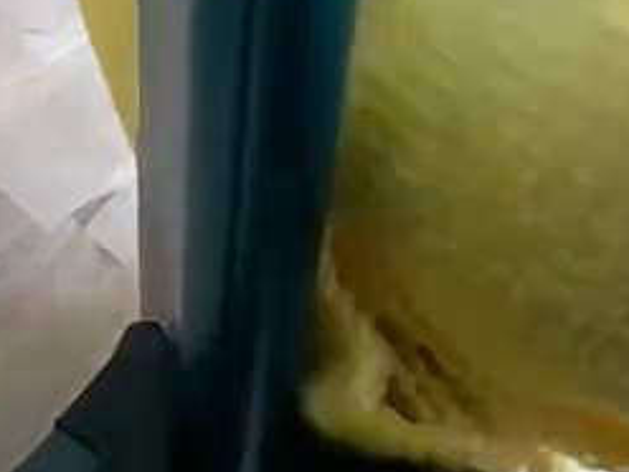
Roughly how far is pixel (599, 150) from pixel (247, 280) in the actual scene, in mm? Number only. 37
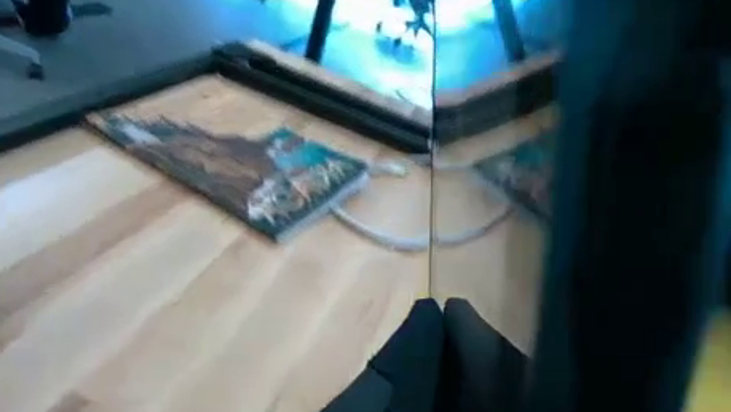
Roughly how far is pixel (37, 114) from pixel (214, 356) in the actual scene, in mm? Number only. 286
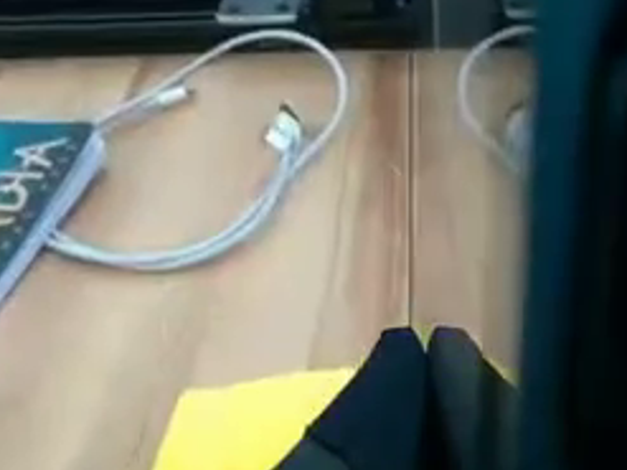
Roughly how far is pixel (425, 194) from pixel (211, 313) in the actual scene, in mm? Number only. 124
